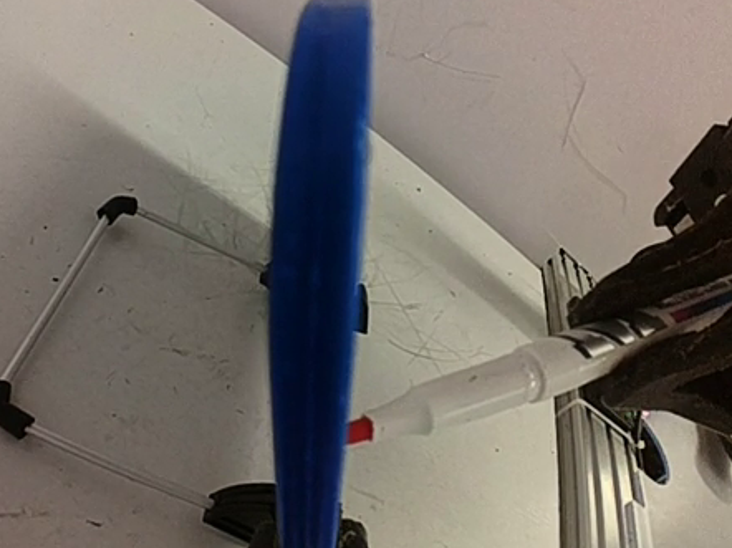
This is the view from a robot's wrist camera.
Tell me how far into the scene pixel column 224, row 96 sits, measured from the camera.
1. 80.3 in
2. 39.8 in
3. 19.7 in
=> 3
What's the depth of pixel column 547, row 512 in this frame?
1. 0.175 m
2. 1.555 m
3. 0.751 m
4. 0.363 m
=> 4
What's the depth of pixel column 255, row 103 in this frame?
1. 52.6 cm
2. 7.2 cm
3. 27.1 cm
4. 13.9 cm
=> 1
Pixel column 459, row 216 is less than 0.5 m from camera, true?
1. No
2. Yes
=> 1
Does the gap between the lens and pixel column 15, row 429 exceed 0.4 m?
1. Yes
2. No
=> 2
